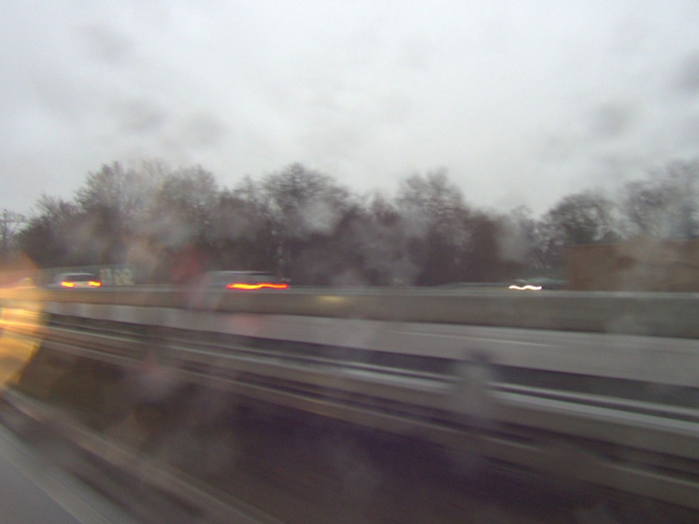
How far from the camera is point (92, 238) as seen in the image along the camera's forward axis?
196 feet

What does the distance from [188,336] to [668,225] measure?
66241 mm

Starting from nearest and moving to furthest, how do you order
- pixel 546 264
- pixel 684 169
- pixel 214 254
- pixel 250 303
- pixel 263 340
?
pixel 546 264
pixel 263 340
pixel 250 303
pixel 214 254
pixel 684 169

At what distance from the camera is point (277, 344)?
1019 centimetres

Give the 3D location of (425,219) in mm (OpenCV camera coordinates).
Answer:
(8727, -4743, 59348)

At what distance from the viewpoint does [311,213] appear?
49.2 m

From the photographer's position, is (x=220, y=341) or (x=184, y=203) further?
(x=184, y=203)

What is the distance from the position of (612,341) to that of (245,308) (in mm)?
16511

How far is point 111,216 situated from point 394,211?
3135cm

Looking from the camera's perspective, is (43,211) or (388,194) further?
(43,211)

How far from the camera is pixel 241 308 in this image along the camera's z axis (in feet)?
58.8

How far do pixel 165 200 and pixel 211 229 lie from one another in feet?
20.4

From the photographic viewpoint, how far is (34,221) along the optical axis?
236ft

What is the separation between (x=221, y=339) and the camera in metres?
11.0

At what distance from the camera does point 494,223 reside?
175 feet

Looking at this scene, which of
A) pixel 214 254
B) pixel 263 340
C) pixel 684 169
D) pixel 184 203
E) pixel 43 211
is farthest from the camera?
pixel 43 211

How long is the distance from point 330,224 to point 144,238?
17.6 metres

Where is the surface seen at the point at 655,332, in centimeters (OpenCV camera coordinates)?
(133, 30, 218)

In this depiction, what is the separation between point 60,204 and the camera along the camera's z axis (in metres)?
73.2

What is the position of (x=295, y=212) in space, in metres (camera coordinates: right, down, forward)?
(-4.95, -4.44, 48.97)

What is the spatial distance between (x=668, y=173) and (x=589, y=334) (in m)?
74.8

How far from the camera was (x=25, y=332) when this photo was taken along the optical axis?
8435 millimetres

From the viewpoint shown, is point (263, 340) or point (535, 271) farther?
point (263, 340)
